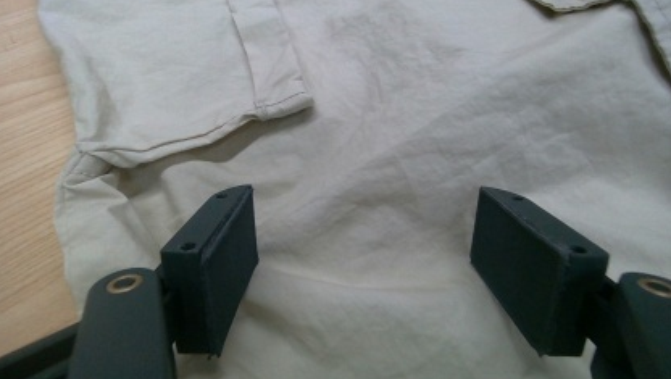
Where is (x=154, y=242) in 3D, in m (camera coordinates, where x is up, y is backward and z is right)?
(-0.014, -0.095, -0.049)

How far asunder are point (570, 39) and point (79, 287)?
0.19 meters

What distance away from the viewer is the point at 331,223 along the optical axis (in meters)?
0.10

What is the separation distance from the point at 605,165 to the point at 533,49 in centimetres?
6.0

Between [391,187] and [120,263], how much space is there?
7.4 centimetres

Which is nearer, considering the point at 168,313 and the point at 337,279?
the point at 168,313

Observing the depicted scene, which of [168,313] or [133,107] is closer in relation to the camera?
[168,313]

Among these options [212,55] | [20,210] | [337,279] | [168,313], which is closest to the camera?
[168,313]

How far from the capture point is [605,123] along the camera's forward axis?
11.8 cm

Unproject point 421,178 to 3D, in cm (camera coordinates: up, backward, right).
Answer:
(0.3, -10.2, 2.5)

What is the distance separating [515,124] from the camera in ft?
0.38

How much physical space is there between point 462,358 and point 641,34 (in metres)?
0.16

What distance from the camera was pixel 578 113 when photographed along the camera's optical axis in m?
0.12

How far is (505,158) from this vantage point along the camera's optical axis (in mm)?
108

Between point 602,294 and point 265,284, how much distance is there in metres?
0.07

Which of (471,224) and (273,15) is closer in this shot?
(471,224)

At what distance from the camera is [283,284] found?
0.09 metres

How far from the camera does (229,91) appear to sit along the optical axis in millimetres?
128

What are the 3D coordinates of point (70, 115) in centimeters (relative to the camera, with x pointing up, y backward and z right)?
(2.8, -13.0, -9.9)

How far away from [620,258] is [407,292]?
0.06 metres

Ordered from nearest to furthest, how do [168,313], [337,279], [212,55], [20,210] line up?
[168,313] → [337,279] → [20,210] → [212,55]

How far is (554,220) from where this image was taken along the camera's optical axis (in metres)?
0.08

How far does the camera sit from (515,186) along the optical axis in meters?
0.10
